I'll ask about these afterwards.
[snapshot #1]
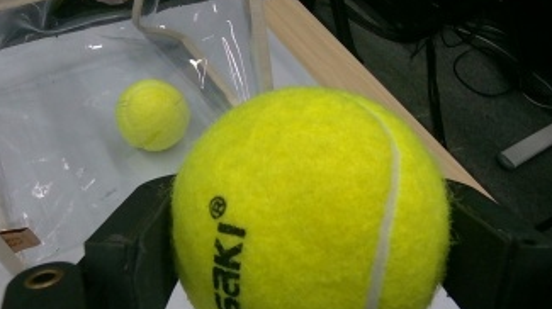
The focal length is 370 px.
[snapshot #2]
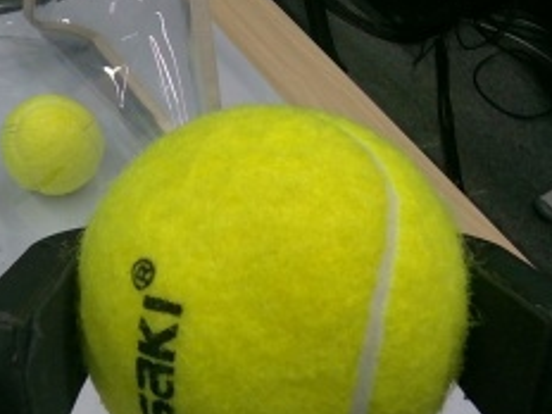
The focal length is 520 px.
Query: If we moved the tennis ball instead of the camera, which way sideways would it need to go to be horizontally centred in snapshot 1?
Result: Right
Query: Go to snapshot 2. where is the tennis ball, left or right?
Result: Left
